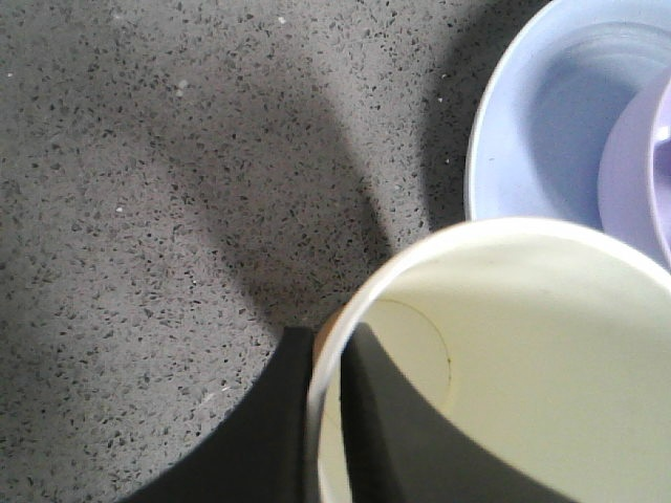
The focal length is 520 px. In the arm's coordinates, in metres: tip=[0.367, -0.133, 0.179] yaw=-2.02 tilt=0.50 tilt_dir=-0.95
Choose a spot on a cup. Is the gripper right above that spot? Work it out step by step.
Cup: at (527, 325)
Spot straight below the gripper: (257, 310)
Offset right in the image ≈ 0.065 m
Offset up in the image ≈ 0.004 m
Image right, in the arm's axes = (cos(yaw), sin(yaw)) = (cos(-2.02), sin(-2.02)) = (-0.434, -0.901)
Image up, in the arm's axes = (-sin(yaw), cos(yaw)) = (0.901, -0.434)
Move = offset right × image right + offset up × image up = 0.065 × (-0.434, -0.901) + 0.004 × (0.901, -0.434) = (-0.025, -0.060) m
Goal = tip + move = (0.367, -0.133) + (-0.025, -0.060) = (0.342, -0.193) m
Distance to move = √((-0.025)² + (-0.060)²) = 0.065 m
Lined up (within 0.02 m)? 0.065 ≥ 0.02, so no
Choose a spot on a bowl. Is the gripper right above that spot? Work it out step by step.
Bowl: at (634, 170)
Spot straight below the gripper: (257, 310)
Offset right in the image ≈ 0.139 m
Offset up in the image ≈ 0.058 m
Image right, in the arm's axes = (cos(yaw), sin(yaw)) = (cos(-2.02), sin(-2.02)) = (-0.434, -0.901)
Image up, in the arm's axes = (-sin(yaw), cos(yaw)) = (0.901, -0.434)
Move = offset right × image right + offset up × image up = 0.139 × (-0.434, -0.901) + 0.058 × (0.901, -0.434) = (-0.008, -0.150) m
Goal = tip + move = (0.367, -0.133) + (-0.008, -0.150) = (0.359, -0.283) m
Distance to move = √((-0.008)² + (-0.150)²) = 0.150 m
Lined up (within 0.02 m)? 0.150 ≥ 0.02, so no
